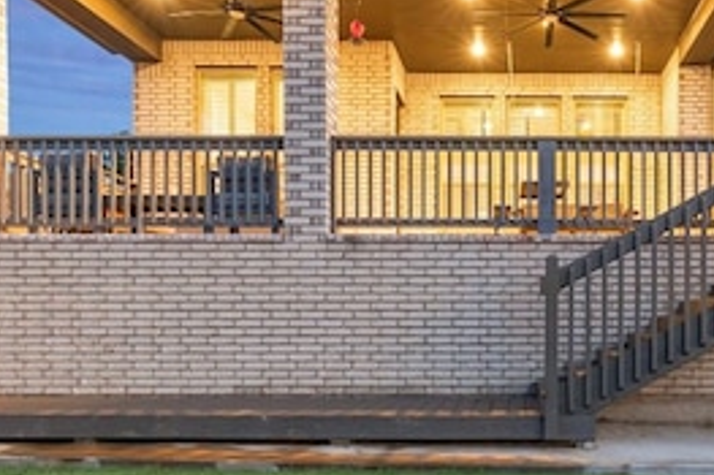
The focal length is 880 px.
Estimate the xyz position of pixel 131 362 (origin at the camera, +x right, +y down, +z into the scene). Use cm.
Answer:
(-221, 129, 935)

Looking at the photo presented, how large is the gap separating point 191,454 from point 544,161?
440 cm

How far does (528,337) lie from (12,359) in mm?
5235

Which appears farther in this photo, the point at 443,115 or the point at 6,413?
the point at 443,115

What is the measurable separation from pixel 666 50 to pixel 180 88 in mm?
7401

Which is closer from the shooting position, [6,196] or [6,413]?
[6,413]

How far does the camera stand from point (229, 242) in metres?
9.27

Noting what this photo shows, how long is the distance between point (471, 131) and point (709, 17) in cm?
470

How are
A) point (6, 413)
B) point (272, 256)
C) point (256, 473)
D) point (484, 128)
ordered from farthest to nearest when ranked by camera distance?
point (484, 128)
point (272, 256)
point (6, 413)
point (256, 473)

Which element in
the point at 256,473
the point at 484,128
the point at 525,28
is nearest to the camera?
the point at 256,473

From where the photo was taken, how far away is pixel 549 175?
8.74 meters

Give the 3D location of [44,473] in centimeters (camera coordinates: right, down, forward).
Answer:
(-215, 169, 656)

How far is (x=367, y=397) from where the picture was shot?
8398 millimetres

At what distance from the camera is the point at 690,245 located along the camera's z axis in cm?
764

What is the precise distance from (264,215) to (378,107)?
473cm

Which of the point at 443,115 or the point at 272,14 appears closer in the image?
the point at 272,14

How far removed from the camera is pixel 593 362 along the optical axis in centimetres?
711

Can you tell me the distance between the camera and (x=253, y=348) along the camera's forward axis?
9089 mm

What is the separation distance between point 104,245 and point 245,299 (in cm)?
153

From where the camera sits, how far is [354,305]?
8969mm

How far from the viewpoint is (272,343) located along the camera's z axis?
906 cm

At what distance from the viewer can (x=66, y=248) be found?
962 cm

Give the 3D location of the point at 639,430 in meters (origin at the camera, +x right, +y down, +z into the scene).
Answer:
(2.66, 1.81, 7.85)
